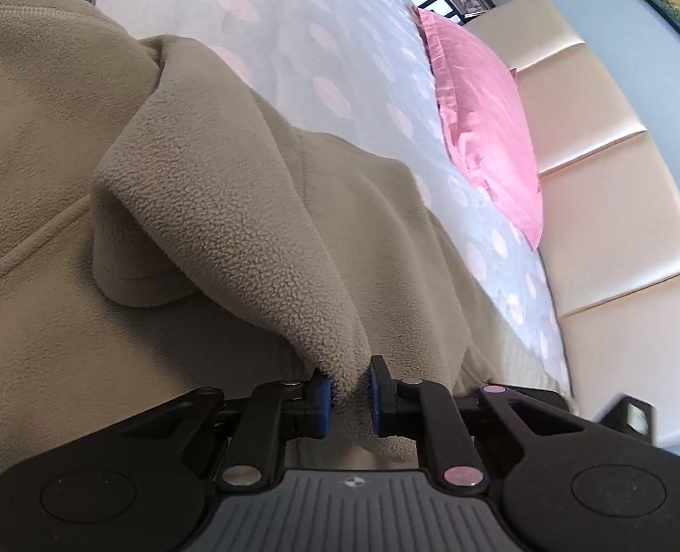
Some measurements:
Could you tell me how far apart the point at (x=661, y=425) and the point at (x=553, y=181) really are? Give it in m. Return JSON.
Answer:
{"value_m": 0.847}
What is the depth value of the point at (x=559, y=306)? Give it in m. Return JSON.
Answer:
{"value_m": 1.020}
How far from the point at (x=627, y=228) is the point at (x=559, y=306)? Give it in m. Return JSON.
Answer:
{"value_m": 0.328}
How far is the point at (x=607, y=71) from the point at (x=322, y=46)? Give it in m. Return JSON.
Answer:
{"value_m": 1.157}
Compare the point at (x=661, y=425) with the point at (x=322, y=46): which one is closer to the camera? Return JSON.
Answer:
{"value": "point at (x=322, y=46)"}
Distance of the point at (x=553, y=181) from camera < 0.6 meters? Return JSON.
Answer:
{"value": false}
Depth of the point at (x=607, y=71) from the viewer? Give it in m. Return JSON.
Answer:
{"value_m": 0.959}
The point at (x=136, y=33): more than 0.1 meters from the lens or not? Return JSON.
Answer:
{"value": true}
